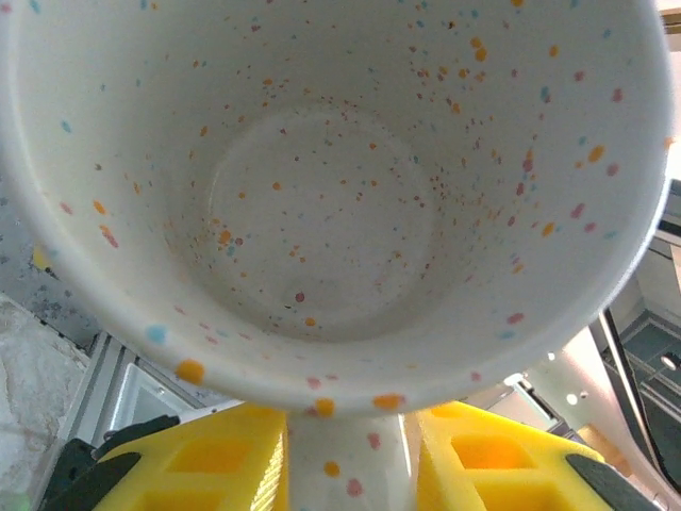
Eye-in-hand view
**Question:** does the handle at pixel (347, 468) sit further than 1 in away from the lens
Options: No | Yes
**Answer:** Yes

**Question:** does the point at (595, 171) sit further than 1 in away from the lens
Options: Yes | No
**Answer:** Yes

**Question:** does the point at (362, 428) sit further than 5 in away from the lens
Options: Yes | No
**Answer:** No

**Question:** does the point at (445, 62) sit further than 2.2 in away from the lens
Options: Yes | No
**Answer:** Yes

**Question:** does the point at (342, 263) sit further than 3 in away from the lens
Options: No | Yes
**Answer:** Yes

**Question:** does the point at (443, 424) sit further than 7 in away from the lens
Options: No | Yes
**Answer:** No

